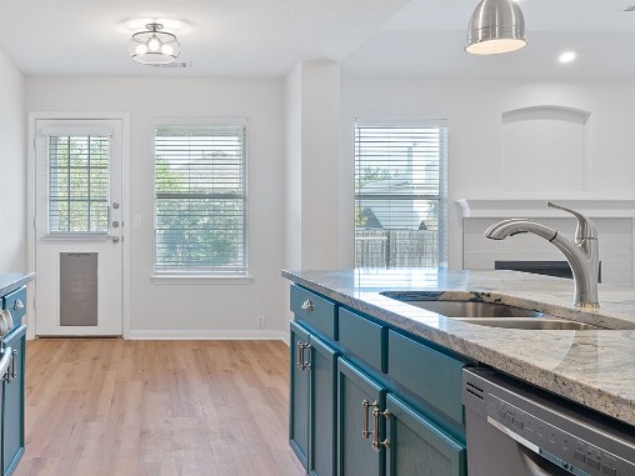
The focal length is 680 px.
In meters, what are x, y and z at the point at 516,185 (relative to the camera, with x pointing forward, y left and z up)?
(6.97, -1.78, 0.49)

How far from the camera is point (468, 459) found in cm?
134

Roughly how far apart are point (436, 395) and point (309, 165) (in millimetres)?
4318

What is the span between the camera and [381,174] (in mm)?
6646

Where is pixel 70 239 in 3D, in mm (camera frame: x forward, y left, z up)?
(5928, 2279, -11)

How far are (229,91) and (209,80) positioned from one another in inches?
8.4

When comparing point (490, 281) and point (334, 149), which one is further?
point (334, 149)

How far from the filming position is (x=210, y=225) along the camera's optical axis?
628cm

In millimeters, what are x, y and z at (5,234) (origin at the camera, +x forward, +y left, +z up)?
(4963, 2458, 31)

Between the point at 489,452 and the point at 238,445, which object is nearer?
the point at 489,452

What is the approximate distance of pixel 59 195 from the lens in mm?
5898

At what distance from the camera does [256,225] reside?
637 centimetres

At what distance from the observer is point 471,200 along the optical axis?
22.1ft

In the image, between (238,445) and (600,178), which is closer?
(238,445)

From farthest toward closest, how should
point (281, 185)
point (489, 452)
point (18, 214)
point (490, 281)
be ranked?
point (281, 185) > point (18, 214) > point (490, 281) > point (489, 452)

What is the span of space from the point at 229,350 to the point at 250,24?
2.70m

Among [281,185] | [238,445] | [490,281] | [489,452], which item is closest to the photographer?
[489,452]

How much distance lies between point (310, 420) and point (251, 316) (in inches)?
150

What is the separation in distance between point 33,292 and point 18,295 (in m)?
3.71

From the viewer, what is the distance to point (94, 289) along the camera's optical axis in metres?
6.00

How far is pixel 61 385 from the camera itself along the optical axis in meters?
4.23

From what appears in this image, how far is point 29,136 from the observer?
5.75 m

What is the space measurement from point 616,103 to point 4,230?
576 cm
